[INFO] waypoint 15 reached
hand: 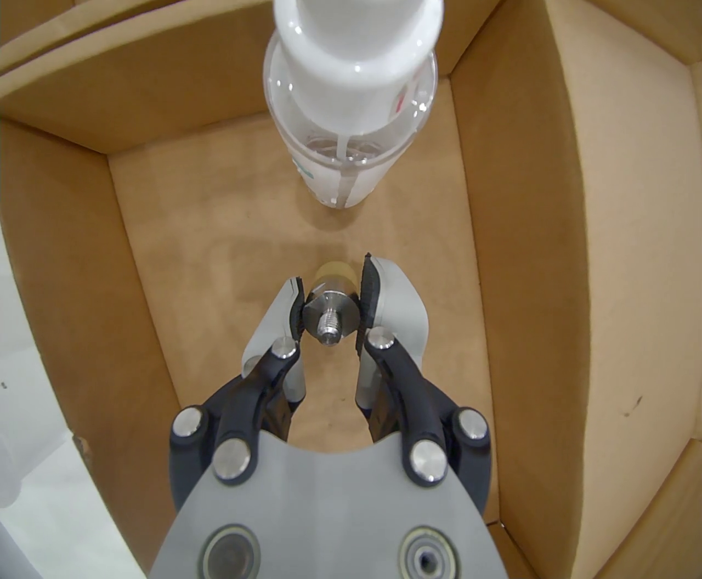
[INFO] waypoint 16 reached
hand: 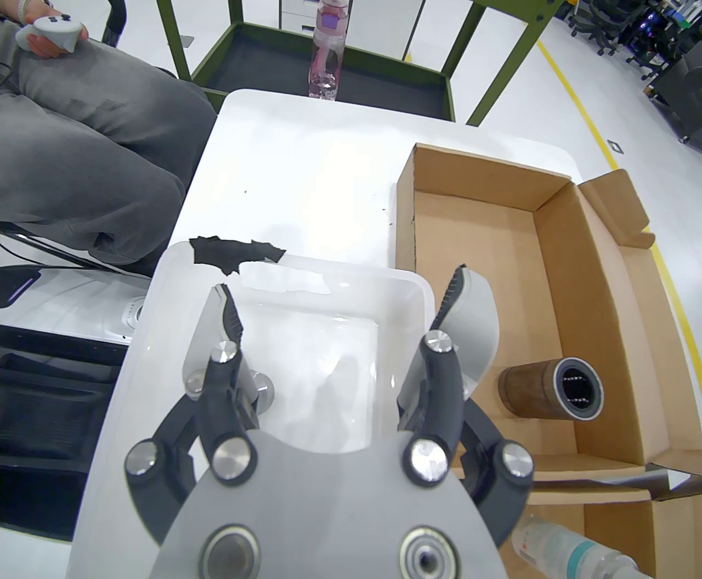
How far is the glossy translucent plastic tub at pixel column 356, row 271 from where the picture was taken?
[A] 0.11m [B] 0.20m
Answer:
B
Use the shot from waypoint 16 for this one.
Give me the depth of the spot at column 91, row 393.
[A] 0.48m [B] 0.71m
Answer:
A
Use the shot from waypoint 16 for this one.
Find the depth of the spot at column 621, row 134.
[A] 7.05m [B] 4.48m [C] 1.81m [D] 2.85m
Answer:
C
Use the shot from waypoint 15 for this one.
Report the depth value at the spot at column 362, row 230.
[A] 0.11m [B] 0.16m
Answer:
B
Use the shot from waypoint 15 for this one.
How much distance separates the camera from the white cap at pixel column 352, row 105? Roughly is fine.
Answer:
0.05m
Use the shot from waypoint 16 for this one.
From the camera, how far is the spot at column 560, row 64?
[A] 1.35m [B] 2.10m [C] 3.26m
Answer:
B
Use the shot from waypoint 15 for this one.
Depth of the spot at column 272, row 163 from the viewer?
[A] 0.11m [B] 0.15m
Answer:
B
